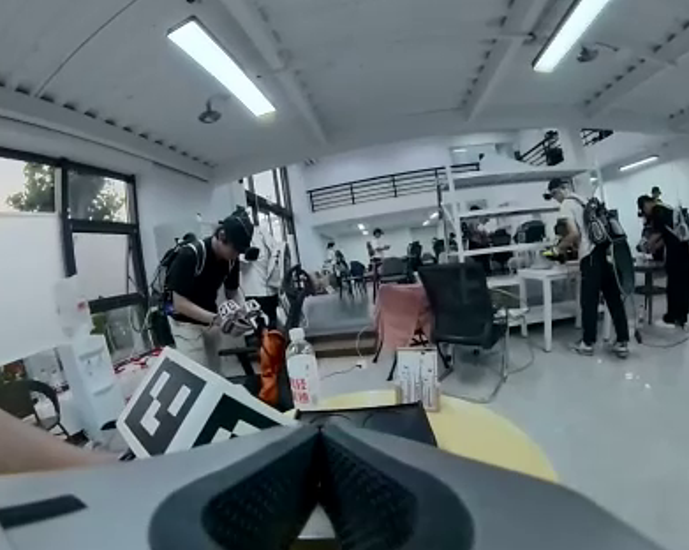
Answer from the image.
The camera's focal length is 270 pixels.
The range from the camera to the spot at pixel [367, 208] is 5.07 m.
The spot at pixel [459, 110] and the spot at pixel [76, 295] are 4.51 m apart.
As the crow flies, the spot at pixel [127, 136] to the spot at pixel [136, 173] is 0.44 m.
